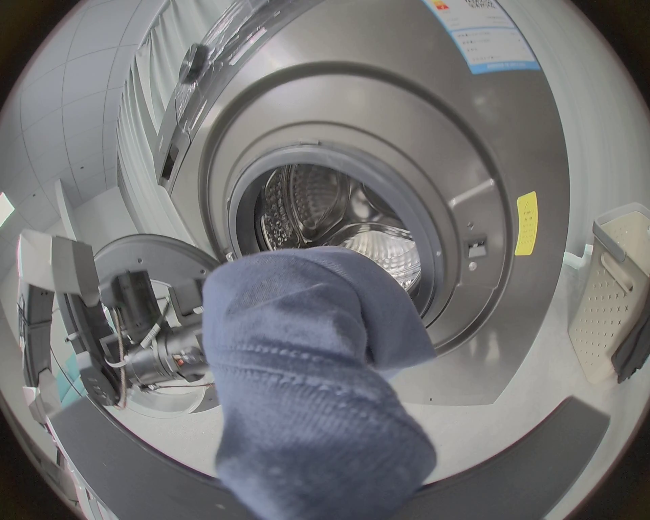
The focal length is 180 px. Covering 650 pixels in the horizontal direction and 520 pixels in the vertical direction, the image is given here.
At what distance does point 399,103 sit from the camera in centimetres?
9.7

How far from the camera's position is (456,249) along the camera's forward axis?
0.140 metres

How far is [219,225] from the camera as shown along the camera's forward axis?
0.288m

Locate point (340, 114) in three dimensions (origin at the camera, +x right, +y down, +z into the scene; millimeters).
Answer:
(12, -121, 122)

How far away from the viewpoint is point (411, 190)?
0.429ft

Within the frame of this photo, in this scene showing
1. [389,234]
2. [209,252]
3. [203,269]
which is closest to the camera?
[203,269]

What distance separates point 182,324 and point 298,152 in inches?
7.82

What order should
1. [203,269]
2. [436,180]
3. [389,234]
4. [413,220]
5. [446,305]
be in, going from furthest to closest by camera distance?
[389,234] > [203,269] > [446,305] > [413,220] > [436,180]

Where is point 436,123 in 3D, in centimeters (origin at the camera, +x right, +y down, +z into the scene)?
(8.0, -9.8, 9.3)

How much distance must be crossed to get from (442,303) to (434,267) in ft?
0.181

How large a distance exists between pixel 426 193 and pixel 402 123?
0.193ft

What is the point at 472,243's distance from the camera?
0.129 m

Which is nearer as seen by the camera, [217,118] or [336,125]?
[336,125]

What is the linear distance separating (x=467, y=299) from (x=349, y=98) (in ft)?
0.734

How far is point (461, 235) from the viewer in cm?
13.1

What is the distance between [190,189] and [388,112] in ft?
1.073

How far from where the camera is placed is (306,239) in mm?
603

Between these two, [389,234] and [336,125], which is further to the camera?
[389,234]

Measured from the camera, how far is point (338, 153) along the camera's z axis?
13.8cm

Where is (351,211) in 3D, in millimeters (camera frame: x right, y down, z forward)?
(71, -130, 469)

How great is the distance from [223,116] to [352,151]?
0.162 m

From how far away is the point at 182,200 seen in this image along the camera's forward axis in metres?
0.289

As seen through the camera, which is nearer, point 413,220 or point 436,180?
point 436,180
